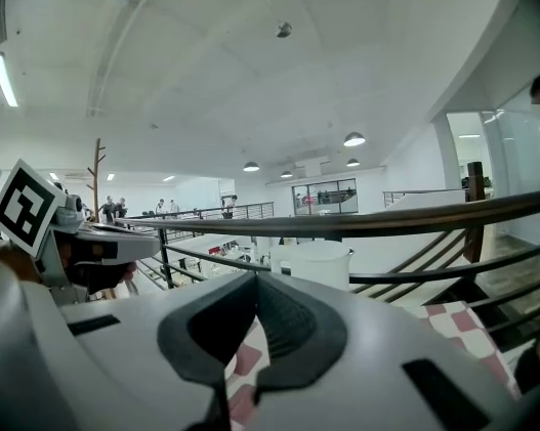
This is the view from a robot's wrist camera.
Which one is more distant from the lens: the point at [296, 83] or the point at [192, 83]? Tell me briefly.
Probably the point at [296, 83].
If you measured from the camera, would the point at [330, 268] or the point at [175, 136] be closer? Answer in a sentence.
I'd say the point at [330, 268].
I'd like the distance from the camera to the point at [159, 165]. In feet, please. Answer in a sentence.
That's 12.5 feet.
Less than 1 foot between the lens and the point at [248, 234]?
No
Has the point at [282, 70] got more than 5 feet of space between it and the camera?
Yes
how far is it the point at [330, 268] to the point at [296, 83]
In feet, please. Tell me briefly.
Looks like 11.8 feet.
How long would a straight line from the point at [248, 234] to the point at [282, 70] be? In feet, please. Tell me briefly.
Around 10.4 feet.
